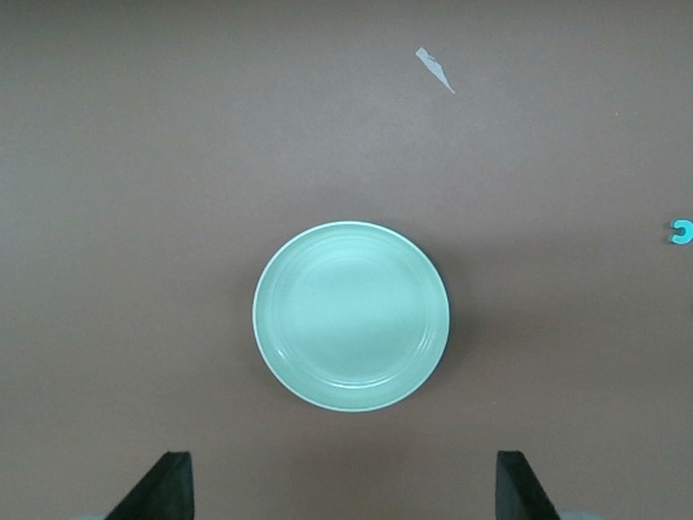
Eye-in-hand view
The approach-axis offset between the TCP and the green plate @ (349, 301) is 37.1 centimeters.
